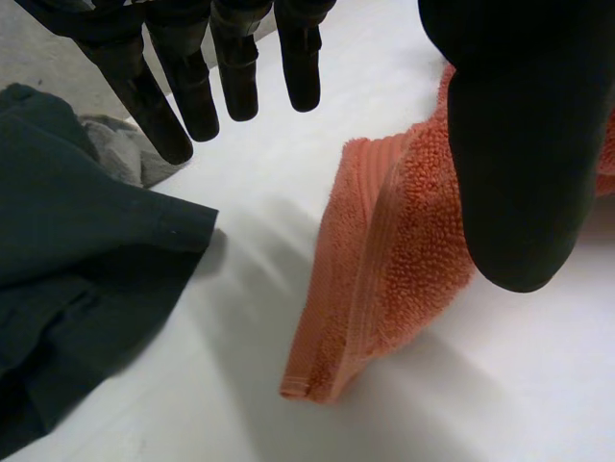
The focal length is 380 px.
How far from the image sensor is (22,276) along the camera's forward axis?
21.5 cm

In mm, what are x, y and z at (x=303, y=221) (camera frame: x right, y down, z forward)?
(-4, -8, 256)

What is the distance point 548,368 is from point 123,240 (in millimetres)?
234

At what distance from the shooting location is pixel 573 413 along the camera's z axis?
0.426 feet

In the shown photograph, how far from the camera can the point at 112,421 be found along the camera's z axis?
19.5cm

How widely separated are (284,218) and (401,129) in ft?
0.38

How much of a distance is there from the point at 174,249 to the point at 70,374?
9.4 centimetres

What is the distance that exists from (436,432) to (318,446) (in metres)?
0.05

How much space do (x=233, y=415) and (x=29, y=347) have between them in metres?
0.12

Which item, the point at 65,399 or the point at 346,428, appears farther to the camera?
the point at 65,399

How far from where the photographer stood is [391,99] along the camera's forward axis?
13.04 inches

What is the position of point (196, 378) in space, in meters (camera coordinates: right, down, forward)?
(-0.059, 0.076, 0.198)

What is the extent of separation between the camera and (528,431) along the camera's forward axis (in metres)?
0.13

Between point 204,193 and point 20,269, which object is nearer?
point 20,269

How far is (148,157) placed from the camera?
0.38m

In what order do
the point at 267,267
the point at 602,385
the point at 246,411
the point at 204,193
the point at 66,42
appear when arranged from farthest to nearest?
the point at 66,42 → the point at 204,193 → the point at 267,267 → the point at 246,411 → the point at 602,385

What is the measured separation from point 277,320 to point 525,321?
0.391 feet

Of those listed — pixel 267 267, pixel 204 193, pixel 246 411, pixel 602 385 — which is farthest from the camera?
pixel 204 193

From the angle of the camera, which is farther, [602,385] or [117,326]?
[117,326]

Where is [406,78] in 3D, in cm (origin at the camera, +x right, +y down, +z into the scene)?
(9.2, -14.5, 34.9)

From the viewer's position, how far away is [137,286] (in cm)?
24.0

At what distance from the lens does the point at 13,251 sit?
212 millimetres

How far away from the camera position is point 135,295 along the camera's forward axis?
235mm
